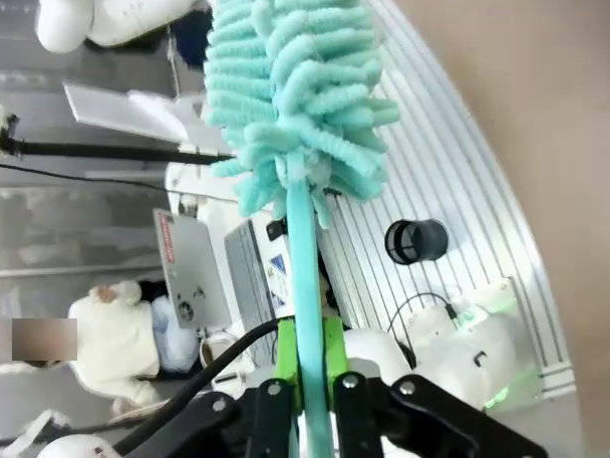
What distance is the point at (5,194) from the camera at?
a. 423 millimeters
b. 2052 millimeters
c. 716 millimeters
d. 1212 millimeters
b

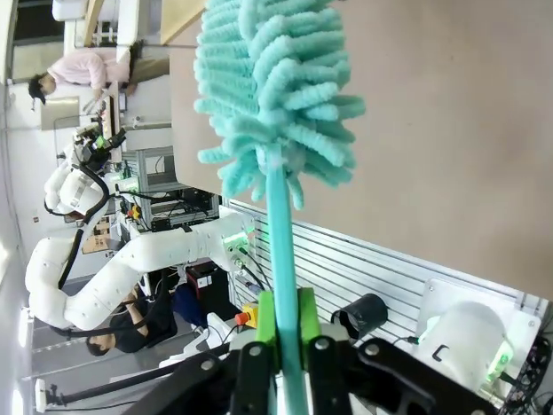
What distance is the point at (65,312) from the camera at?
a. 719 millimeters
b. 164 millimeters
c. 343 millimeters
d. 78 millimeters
a

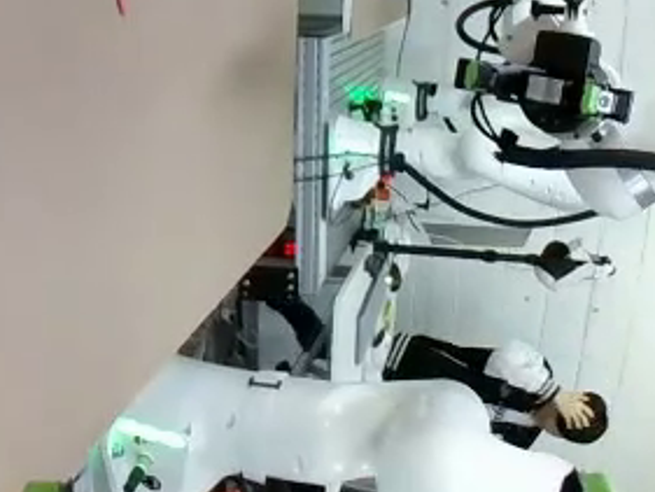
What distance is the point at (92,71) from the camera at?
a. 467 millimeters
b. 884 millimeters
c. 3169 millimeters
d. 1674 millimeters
a

